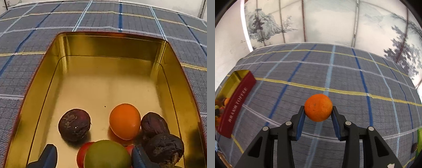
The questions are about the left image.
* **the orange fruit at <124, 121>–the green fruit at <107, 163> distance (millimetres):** 64
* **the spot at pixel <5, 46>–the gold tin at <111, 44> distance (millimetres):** 238
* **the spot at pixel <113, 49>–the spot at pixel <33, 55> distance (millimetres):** 147
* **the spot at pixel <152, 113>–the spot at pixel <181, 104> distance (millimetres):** 49
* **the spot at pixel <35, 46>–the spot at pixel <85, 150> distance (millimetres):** 250
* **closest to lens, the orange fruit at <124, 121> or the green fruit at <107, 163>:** green fruit
